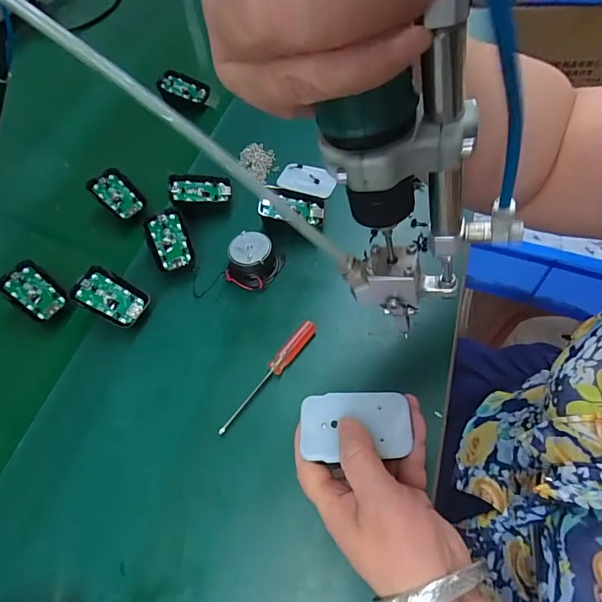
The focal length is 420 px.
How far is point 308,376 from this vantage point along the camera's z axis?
1.262 feet

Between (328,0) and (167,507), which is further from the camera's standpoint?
(167,507)

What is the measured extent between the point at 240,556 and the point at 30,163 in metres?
0.665

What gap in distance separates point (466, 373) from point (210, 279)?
12.57 inches

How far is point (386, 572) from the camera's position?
0.693ft

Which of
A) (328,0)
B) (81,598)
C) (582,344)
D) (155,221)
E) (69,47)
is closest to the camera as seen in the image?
(328,0)

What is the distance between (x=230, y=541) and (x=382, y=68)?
1.071 ft

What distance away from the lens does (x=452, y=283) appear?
8.56 inches

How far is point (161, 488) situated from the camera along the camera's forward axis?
1.127 ft

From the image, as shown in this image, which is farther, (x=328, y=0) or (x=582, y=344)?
(x=582, y=344)

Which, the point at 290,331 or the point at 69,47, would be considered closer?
the point at 69,47

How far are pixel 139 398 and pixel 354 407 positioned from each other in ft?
0.682

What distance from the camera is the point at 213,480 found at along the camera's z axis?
343 mm

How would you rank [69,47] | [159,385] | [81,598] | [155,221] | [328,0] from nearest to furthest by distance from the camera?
[328,0]
[69,47]
[81,598]
[159,385]
[155,221]

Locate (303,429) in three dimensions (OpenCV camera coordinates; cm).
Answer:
(0.2, 8.4, 27.6)

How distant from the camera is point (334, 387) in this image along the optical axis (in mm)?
381

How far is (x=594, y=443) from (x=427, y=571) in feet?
0.369

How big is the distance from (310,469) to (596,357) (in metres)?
0.186

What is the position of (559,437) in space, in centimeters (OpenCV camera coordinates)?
(15.1, 8.0, 24.9)

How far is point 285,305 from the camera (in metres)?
0.430

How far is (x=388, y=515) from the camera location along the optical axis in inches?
8.58

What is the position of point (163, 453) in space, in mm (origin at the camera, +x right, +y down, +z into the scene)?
(-116, 128, 358)

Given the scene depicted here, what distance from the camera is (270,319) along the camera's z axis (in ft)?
1.395
